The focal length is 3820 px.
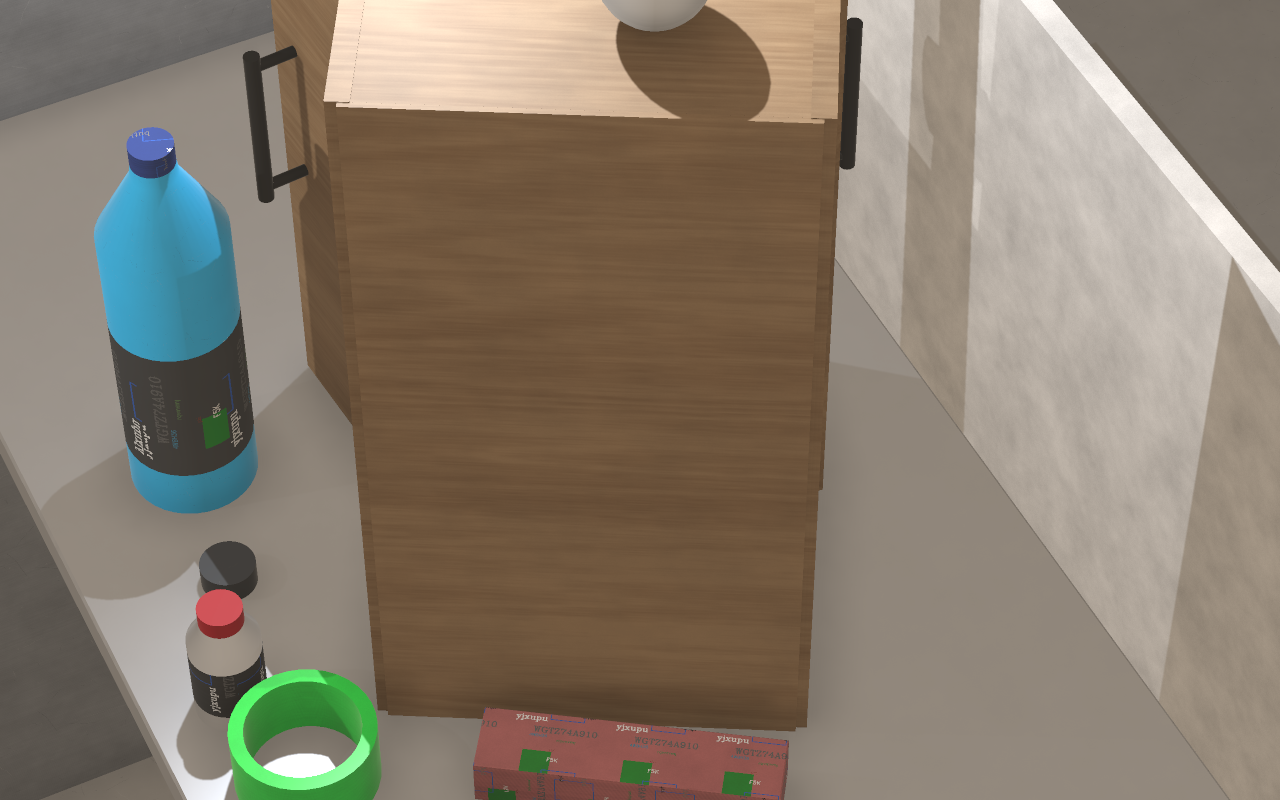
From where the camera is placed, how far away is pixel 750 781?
2413 mm

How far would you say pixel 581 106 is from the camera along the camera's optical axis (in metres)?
2.08

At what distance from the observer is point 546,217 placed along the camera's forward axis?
7.017 ft

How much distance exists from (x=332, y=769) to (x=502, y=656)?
131 millimetres

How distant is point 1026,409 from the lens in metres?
2.93

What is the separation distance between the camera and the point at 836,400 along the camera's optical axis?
2677 mm

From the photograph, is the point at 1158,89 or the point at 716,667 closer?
the point at 716,667

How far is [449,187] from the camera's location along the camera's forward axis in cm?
212.5

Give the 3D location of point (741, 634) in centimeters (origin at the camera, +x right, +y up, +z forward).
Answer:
(6.4, -14.8, 241.2)

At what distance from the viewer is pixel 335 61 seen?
2105 millimetres

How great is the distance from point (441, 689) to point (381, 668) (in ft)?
0.14

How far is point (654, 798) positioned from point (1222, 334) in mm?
510

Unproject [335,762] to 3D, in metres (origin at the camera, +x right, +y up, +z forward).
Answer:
(-0.197, -0.234, 2.470)

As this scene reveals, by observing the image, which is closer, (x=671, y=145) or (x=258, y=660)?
(x=671, y=145)

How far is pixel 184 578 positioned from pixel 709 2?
0.65 m

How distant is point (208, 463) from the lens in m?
2.58

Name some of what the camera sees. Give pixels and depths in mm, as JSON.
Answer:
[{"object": "box", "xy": [620, 761], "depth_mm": 2424}, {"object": "bottle", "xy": [176, 333], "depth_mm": 2474}]
